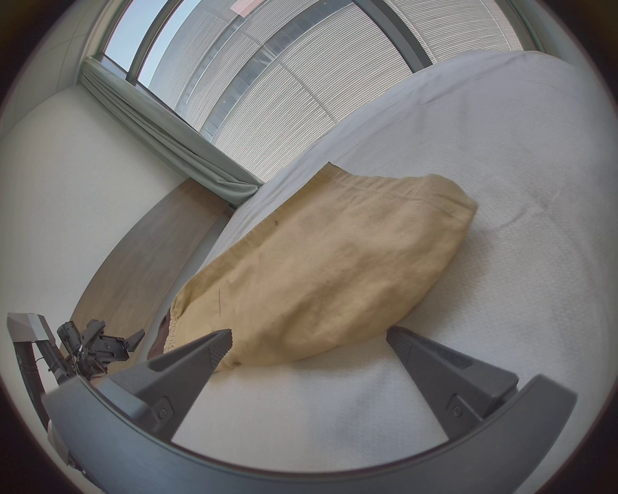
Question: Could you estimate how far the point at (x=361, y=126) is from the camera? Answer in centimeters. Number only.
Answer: 37.7

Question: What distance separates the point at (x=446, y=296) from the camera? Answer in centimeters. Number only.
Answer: 6.7

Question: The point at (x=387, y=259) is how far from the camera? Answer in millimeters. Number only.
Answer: 81

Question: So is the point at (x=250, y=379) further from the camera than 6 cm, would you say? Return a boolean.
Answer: True

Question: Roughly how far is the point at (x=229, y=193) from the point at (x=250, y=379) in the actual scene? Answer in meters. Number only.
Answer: 1.195

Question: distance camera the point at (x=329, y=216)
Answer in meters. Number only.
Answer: 0.175

